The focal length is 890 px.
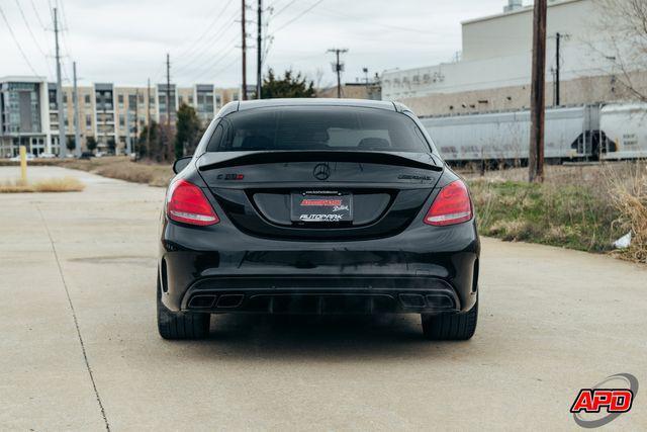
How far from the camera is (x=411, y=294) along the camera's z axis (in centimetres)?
496

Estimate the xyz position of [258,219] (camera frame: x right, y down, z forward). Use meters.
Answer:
(-0.37, 0.02, 4.97)

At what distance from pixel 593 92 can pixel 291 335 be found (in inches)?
2336

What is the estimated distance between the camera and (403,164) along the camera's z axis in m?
5.12

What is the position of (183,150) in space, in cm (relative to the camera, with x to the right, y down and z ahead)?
(-1107, -520, 7019)

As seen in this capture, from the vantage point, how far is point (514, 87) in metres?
71.0

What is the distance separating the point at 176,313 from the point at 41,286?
10.3 feet

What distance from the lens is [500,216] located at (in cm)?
1384

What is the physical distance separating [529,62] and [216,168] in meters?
68.3

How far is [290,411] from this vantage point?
13.7ft

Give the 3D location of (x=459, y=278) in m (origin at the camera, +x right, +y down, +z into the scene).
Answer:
(0.78, 0.36, 5.09)

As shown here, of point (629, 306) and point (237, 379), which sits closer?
point (237, 379)

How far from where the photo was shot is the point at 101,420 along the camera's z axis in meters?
4.05

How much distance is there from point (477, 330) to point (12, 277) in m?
4.95

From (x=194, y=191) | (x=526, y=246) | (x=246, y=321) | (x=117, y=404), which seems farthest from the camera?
(x=526, y=246)

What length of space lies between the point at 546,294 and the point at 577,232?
154 inches

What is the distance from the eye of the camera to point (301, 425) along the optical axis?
3.94 meters

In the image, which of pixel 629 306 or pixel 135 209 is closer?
pixel 629 306

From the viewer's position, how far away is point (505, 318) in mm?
6629

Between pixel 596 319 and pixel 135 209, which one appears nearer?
pixel 596 319

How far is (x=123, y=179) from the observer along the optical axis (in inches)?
1599

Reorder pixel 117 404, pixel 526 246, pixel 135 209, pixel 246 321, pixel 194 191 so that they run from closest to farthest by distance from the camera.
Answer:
1. pixel 117 404
2. pixel 194 191
3. pixel 246 321
4. pixel 526 246
5. pixel 135 209

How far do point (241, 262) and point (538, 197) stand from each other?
34.1ft
